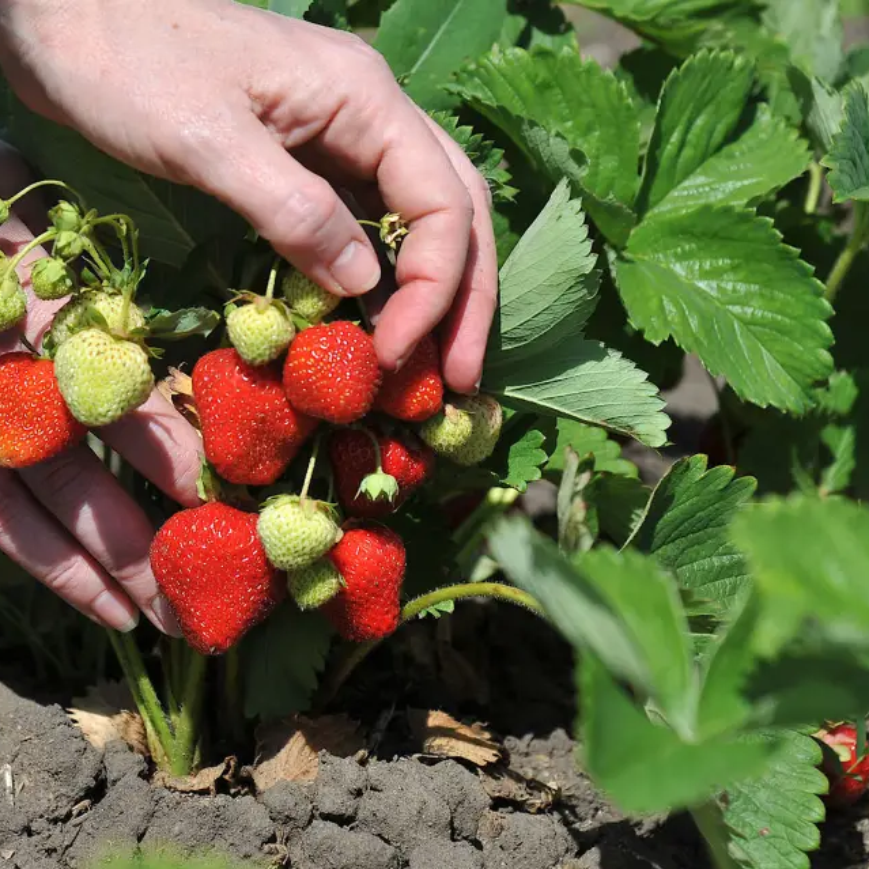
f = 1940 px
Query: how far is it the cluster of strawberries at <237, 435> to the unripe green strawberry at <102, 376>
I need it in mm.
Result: 41mm
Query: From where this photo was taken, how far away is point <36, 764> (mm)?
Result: 593mm
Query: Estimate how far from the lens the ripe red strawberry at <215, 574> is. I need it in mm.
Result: 522mm
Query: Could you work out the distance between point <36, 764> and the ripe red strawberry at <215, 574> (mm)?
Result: 111mm
